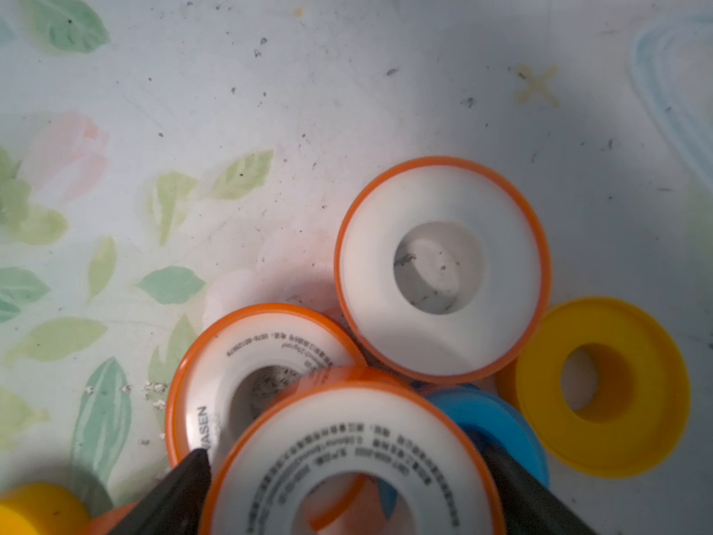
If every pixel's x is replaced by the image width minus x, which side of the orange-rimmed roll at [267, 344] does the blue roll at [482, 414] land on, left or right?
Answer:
left
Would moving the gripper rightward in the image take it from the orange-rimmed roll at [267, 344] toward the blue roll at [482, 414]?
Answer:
yes
